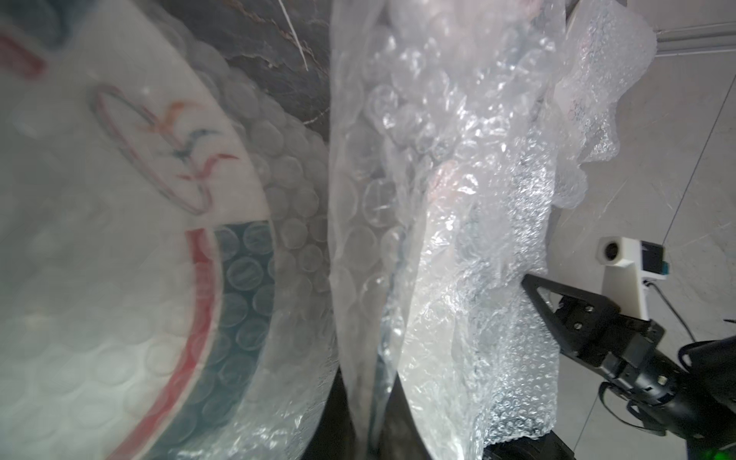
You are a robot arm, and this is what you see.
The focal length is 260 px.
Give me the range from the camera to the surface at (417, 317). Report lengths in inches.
5.7
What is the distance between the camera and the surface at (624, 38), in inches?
13.0
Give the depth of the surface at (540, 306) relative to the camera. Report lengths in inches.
10.8
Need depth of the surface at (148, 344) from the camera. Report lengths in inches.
3.1
